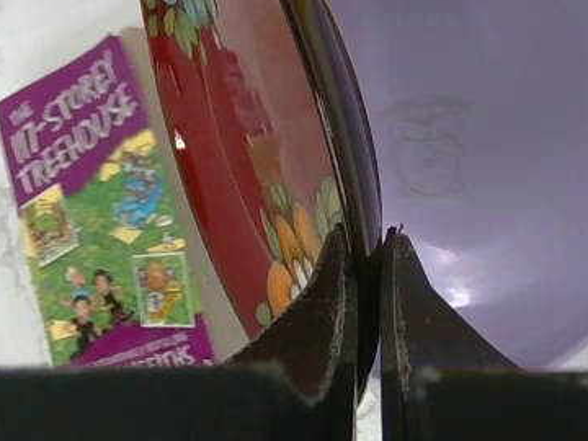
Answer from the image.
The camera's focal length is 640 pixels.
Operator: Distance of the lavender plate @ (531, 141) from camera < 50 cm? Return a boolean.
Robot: true
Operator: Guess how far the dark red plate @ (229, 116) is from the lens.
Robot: around 19.3 cm
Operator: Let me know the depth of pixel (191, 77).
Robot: around 20.7 cm
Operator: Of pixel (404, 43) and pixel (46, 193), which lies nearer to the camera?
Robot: pixel (404, 43)
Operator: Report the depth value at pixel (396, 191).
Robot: around 28.8 cm
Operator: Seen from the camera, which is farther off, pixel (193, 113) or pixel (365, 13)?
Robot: pixel (365, 13)
